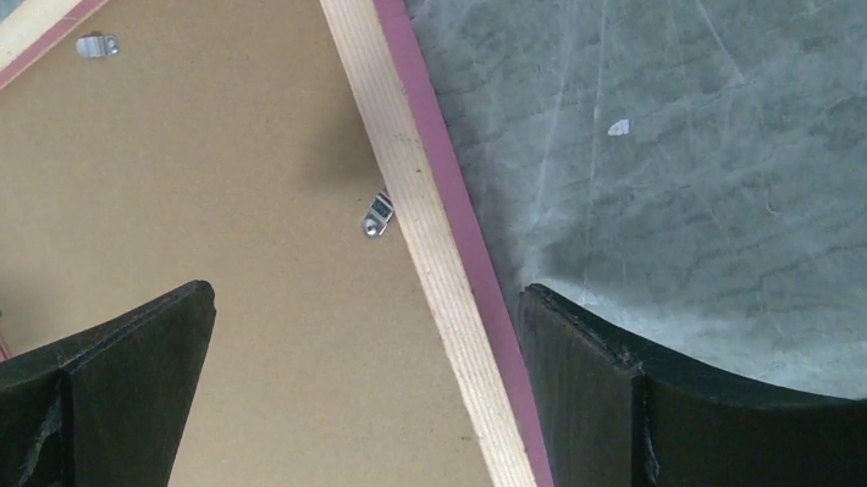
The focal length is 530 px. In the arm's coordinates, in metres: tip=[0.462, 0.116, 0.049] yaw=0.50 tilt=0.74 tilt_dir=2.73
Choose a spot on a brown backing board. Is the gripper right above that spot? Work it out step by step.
Brown backing board: pixel (158, 166)
Going straight down, the gripper lands at: (413, 261)
Offset right in the picture ≈ -0.117 m
Offset up in the picture ≈ 0.022 m
Picture right, in the arm's axes = (cos(yaw), sin(yaw)) = (cos(0.50), sin(0.50)) = (0.878, 0.479)
Picture up, in the arm's axes = (-sin(yaw), cos(yaw)) = (-0.479, 0.878)
Move = offset right × picture right + offset up × picture up = -0.117 × (0.878, 0.479) + 0.022 × (-0.479, 0.878) = (-0.113, -0.037) m
Goal = tip + move = (0.462, 0.116) + (-0.113, -0.037) = (0.349, 0.079) m
Distance to move = √((-0.113)² + (-0.037)²) = 0.119 m
Lined up (within 0.02 m)? 0.119 ≥ 0.02, so no
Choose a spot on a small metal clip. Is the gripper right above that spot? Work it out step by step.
Small metal clip: pixel (97, 46)
Going straight down, the gripper lands at: (413, 261)
Offset right in the picture ≈ -0.140 m
Offset up in the picture ≈ 0.069 m
Picture right, in the arm's axes = (cos(yaw), sin(yaw)) = (cos(0.50), sin(0.50)) = (0.878, 0.479)
Picture up, in the arm's axes = (-sin(yaw), cos(yaw)) = (-0.479, 0.878)
Move = offset right × picture right + offset up × picture up = -0.140 × (0.878, 0.479) + 0.069 × (-0.479, 0.878) = (-0.156, -0.006) m
Goal = tip + move = (0.462, 0.116) + (-0.156, -0.006) = (0.306, 0.110) m
Distance to move = √((-0.156)² + (-0.006)²) = 0.156 m
Lined up (within 0.02 m)? 0.156 ≥ 0.02, so no
